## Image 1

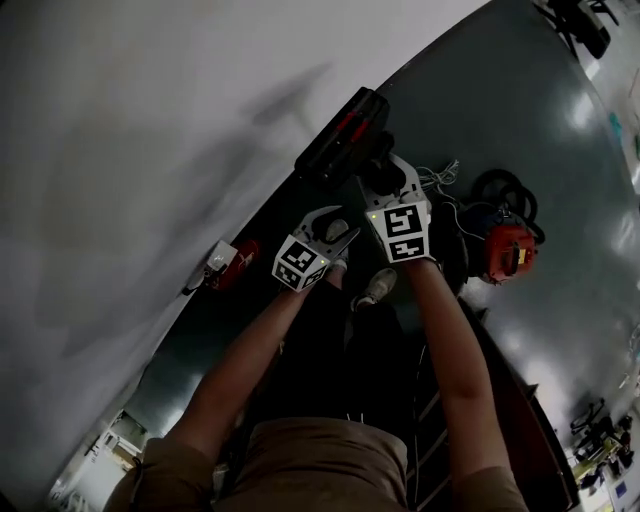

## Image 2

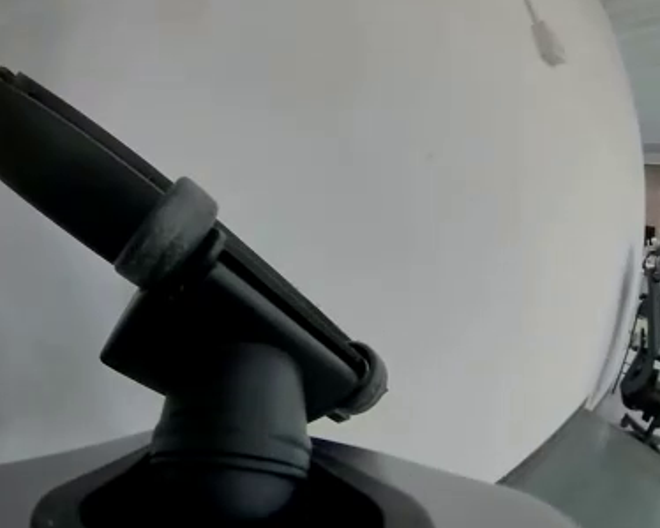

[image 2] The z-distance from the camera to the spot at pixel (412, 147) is 46.1 cm.
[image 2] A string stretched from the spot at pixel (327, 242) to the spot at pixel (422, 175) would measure 21.9 cm.
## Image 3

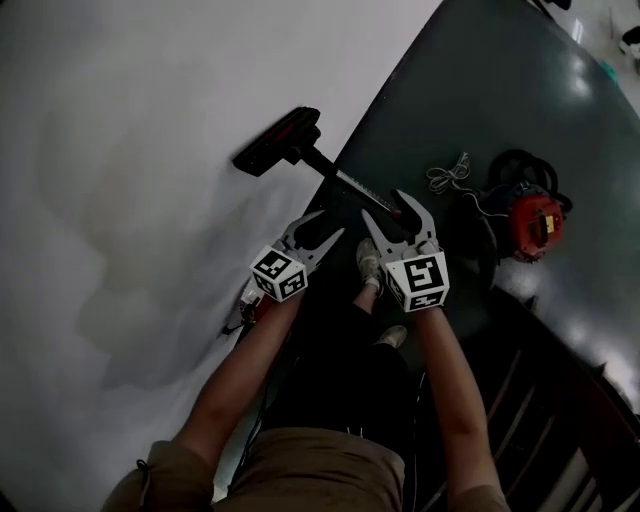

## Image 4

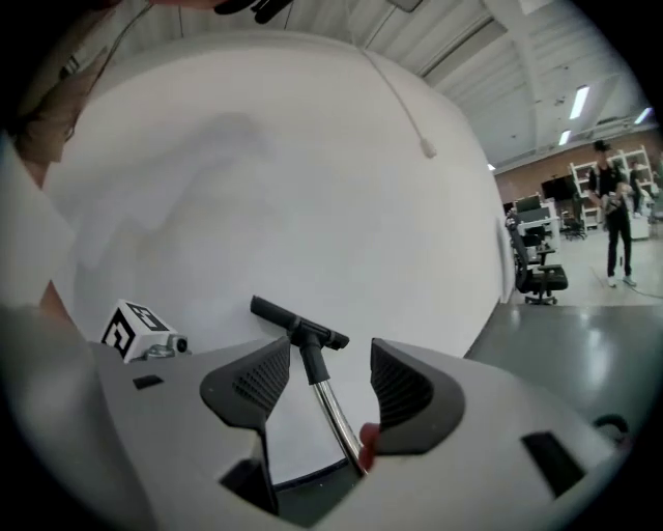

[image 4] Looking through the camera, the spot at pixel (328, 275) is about 45.2 cm away.
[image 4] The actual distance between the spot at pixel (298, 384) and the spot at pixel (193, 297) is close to 37.1 cm.
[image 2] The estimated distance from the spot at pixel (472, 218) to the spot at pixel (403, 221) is 18.3 cm.
